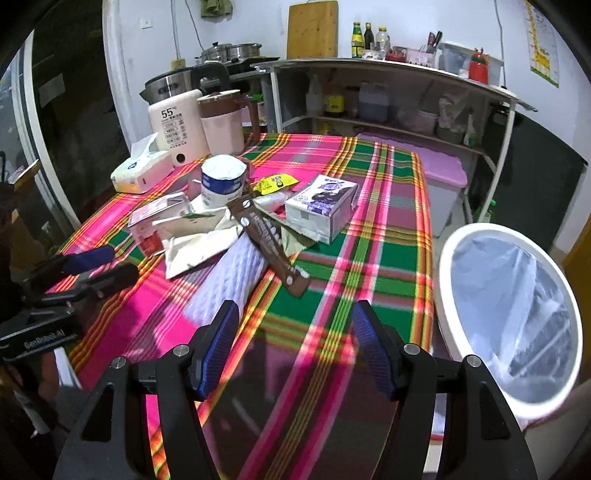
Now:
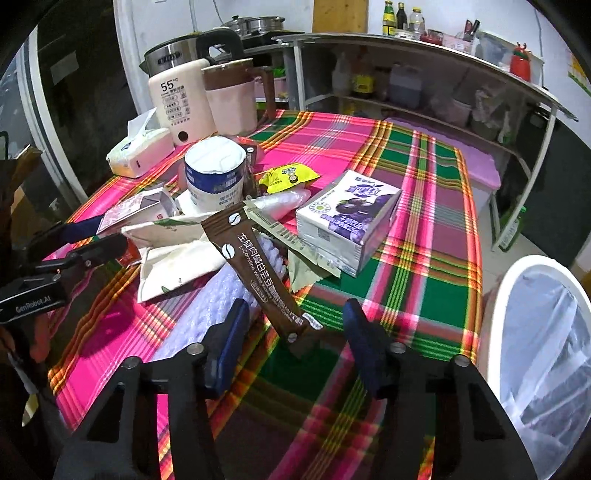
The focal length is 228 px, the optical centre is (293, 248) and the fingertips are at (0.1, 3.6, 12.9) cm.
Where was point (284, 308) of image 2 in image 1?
[283, 261]
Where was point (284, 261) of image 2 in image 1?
[279, 237]
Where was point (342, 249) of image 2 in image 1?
[317, 223]
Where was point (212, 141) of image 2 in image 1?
[219, 157]
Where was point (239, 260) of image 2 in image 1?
[252, 227]
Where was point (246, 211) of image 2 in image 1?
[252, 201]
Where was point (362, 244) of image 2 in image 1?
[330, 216]
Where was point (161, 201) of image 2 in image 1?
[184, 200]
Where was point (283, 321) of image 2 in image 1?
[282, 267]
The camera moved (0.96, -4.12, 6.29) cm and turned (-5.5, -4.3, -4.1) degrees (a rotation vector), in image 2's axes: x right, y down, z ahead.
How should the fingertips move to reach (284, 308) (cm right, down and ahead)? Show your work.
Match in image 1: (283, 261)
Lens distortion: small
Without the rotation = (283, 261) rotated by (5.5, 4.3, 4.1) degrees = (300, 239)
Disparity in y = 239 - 308 = -69 px
Pixels from centre = 239 - 248 = -9 px
Depth = (focal length * move down - pixels from centre * move ahead) / disparity = (228 * (-4.12) - (-9) * 6.29) / (-69) = (-939.36 - (-56.61)) / (-69) = -882.75 / (-69) = 12.8 cm
Right of the camera = (x - centre x) * depth / focal length = (284 - 293) * 12.8 / 228 = -0.5 cm
Down from the camera = (y - centre y) * depth / focal length = (308 - 248) * 12.8 / 228 = 3.4 cm
Offset = (right, down, depth) - fingertips = (-0.5, 3.4, 12.8) - (0.1, 3.6, 12.9) = (-0.6, -0.2, -0.1) cm
Would closing now pinch that exact spot? yes
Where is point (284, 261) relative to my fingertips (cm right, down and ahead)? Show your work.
Match in image 1: (279, 237)
Lens distortion: small
Without the rotation = (279, 237) rotated by (5.5, 4.3, 4.1) degrees = (298, 215)
Disparity in y = 215 - 261 = -46 px
Pixels from centre = 215 - 248 = -33 px
Depth = (focal length * move down - pixels from centre * move ahead) / disparity = (228 * (-4.12) - (-33) * 6.29) / (-46) = (-939.36 - (-207.57)) / (-46) = -731.79 / (-46) = 15.9 cm
Right of the camera = (x - centre x) * depth / focal length = (284 - 293) * 15.9 / 228 = -0.6 cm
Down from the camera = (y - centre y) * depth / focal length = (261 - 248) * 15.9 / 228 = 0.9 cm
Offset = (right, down, depth) - fingertips = (-0.6, 0.9, 15.9) - (0.1, 3.6, 12.9) = (-0.7, -2.7, 3.0) cm
Would closing now pinch that exact spot? no
